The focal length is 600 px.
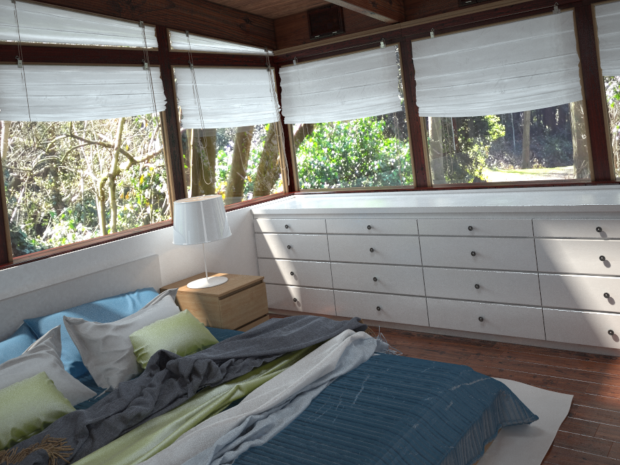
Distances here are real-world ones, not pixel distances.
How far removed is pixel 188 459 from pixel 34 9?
2.83 meters

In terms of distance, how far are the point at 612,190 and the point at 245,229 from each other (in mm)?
2758

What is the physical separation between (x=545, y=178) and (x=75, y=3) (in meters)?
3.49

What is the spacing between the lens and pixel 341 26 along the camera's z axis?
499 cm

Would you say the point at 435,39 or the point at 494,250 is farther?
the point at 435,39

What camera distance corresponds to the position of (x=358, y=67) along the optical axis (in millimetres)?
4837

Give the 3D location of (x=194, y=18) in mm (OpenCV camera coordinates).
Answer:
(-954, -1743, 4686)

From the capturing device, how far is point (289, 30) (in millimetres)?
5361

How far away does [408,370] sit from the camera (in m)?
2.98

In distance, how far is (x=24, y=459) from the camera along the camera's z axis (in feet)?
7.84

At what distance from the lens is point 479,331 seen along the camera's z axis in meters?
4.00

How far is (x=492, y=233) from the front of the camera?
379 cm

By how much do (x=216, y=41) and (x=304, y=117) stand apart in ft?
3.40

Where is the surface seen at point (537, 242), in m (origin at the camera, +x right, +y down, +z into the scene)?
(1.37, 0.06, 3.63)

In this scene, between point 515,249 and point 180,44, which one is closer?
point 515,249

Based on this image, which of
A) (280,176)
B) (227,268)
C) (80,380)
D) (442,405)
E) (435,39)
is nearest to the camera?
(442,405)

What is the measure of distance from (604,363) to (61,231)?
3333mm

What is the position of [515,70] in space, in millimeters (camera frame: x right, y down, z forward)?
(1461, -1137, 4076)

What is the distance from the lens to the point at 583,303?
11.7 feet

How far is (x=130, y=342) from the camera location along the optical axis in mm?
3371

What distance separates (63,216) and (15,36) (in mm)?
1153

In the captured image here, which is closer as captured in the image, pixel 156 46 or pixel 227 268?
pixel 156 46

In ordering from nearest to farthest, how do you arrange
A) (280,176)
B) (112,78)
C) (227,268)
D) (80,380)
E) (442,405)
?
1. (442,405)
2. (80,380)
3. (112,78)
4. (227,268)
5. (280,176)
